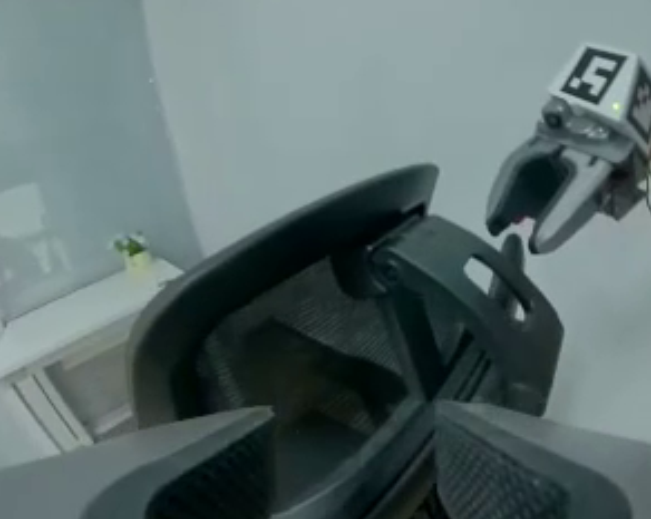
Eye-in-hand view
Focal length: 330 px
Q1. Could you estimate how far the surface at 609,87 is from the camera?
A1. 205 millimeters.

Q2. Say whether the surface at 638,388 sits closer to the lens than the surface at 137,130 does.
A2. Yes.

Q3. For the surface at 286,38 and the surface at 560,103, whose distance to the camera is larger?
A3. The surface at 286,38.

